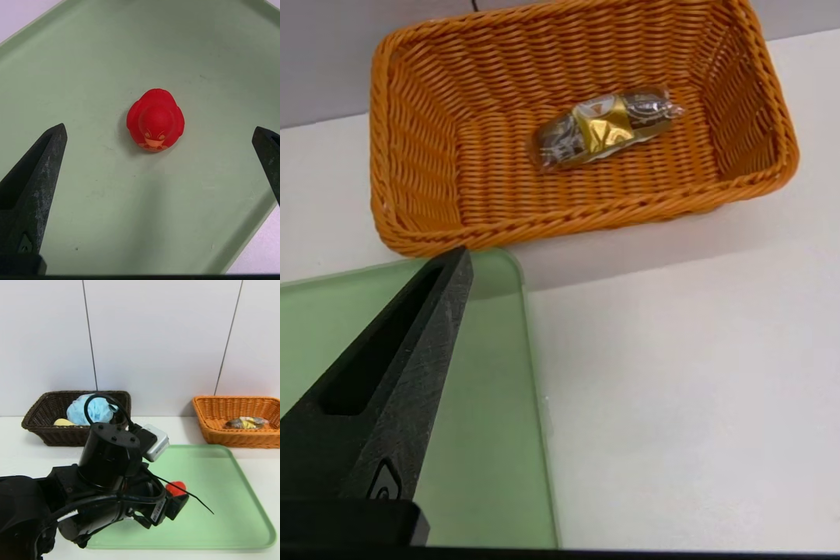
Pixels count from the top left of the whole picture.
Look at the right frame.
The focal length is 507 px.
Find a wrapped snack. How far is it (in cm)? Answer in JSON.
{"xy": [604, 127], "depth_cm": 42.0}
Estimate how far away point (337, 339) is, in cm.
40.3
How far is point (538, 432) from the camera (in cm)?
37.5
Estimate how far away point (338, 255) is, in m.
0.431
